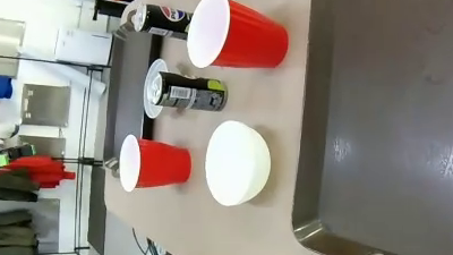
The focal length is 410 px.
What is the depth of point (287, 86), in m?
0.525
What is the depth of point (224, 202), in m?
0.545
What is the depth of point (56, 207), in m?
4.000
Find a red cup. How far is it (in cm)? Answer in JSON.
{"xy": [230, 35], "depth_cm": 45.9}
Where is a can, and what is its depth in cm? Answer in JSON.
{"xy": [174, 91], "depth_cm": 58.4}
